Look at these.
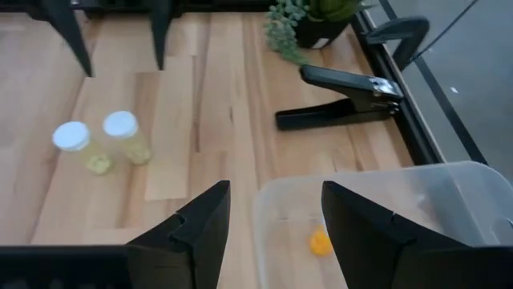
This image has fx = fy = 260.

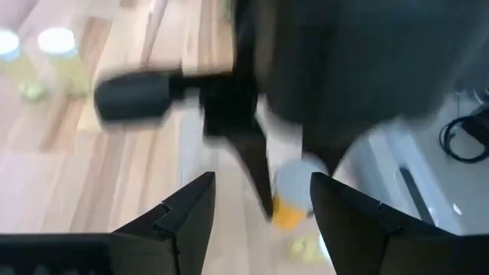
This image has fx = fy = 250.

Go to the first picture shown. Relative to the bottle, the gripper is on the right.
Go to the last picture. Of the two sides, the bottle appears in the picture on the left.
